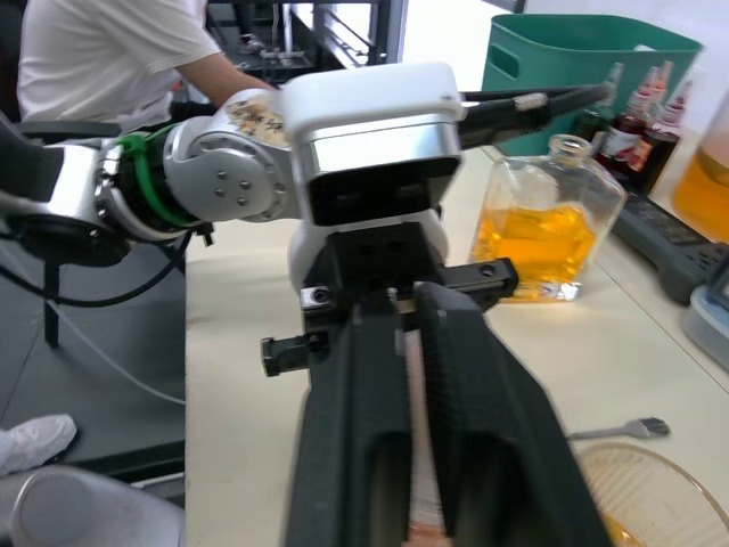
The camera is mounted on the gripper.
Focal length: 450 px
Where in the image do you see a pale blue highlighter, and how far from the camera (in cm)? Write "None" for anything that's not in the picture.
None
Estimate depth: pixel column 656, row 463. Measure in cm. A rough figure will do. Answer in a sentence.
That's 20 centimeters.
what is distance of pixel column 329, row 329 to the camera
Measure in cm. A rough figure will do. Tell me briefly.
14 centimeters or so.
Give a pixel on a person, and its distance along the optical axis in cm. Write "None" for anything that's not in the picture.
column 137, row 46, 82 centimeters
